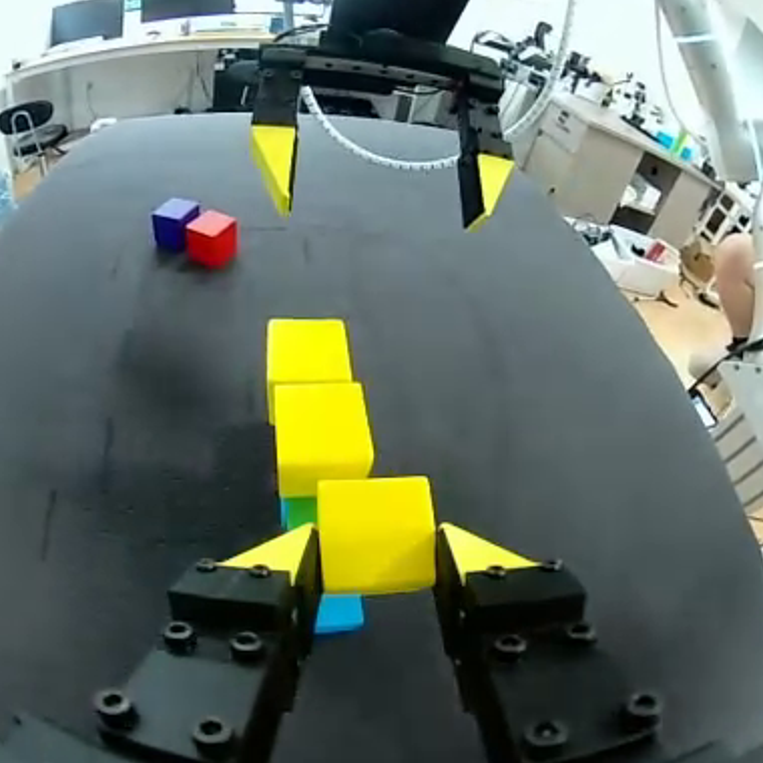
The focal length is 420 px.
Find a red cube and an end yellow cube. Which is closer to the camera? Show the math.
Red cube: at (211, 235), depth ≈ 28.9 cm
End yellow cube: at (306, 346), depth ≈ 15.8 cm
Comparison: 15.8 < 28.9
Answer: end yellow cube
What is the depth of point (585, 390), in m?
0.300
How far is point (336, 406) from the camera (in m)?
0.144
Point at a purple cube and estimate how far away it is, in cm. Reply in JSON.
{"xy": [171, 219], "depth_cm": 29.6}
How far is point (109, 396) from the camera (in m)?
0.221
